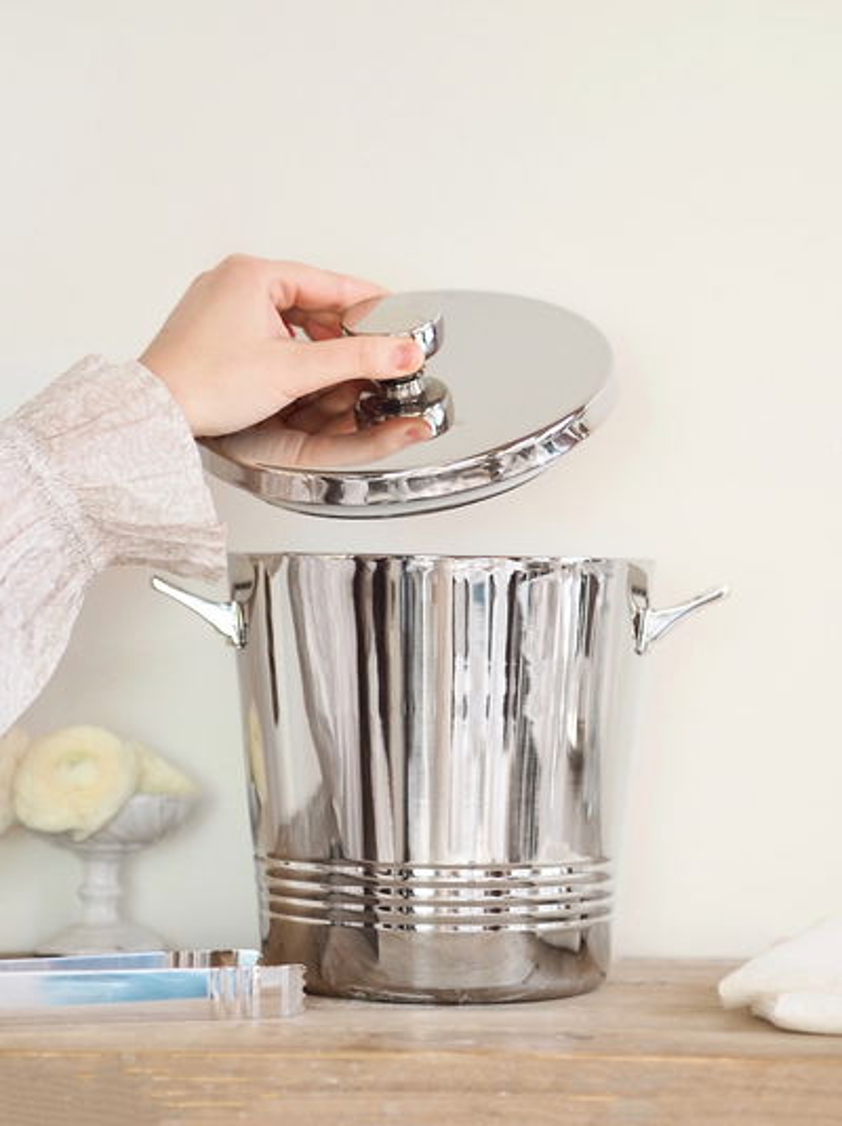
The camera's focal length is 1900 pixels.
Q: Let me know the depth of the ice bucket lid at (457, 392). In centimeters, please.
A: Depth: 83.6 cm.
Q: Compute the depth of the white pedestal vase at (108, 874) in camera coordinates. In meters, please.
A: 0.937 m or so.
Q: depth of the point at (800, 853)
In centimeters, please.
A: That's 95.8 cm.
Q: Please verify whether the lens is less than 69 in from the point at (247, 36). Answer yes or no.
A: Yes.
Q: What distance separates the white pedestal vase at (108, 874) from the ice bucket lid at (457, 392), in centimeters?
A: Roughly 30.2 cm in a straight line.
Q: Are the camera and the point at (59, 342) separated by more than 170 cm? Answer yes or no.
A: No.
